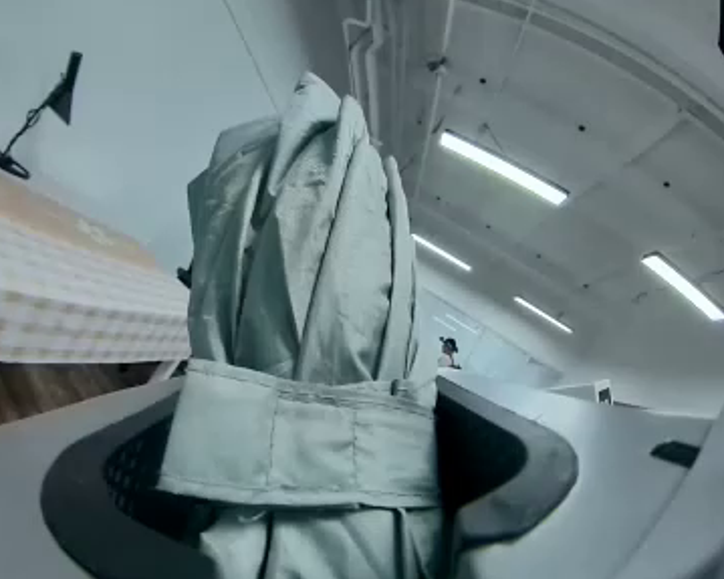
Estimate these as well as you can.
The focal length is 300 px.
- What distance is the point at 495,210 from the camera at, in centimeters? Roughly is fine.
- 458 cm
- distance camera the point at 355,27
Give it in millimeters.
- 1779 mm
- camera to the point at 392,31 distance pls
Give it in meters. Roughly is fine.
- 1.89 m
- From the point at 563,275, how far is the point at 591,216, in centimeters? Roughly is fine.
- 189 cm
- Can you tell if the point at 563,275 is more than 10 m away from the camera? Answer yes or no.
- no
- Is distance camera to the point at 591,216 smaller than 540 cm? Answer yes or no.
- yes
